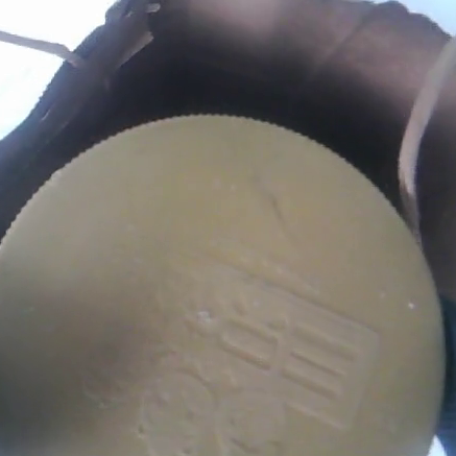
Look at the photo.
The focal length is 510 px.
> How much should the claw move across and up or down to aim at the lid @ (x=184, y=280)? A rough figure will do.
Left: 0 inches and up: 1 inch.
